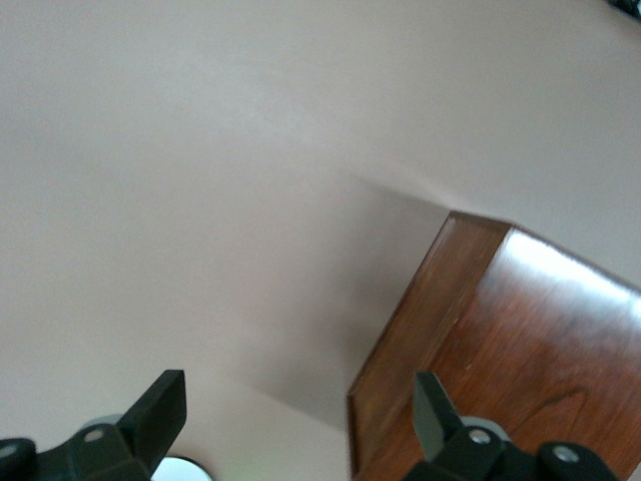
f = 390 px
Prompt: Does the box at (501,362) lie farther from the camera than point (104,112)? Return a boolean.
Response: false

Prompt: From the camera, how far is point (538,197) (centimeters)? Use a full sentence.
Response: The camera sees point (538,197) at a depth of 58 cm.

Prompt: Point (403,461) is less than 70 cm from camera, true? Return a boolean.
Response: true

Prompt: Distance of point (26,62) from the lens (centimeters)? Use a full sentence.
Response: The distance between the lens and point (26,62) is 58 cm.

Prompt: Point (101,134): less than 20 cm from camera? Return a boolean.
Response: false

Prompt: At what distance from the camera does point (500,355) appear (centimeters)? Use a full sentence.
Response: The z-distance from the camera to point (500,355) is 40 cm.

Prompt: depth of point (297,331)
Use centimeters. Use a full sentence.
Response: The distance from the camera to point (297,331) comes out to 63 cm.

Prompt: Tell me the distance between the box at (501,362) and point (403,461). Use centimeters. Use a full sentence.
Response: The distance separating the box at (501,362) and point (403,461) is roughly 15 cm.

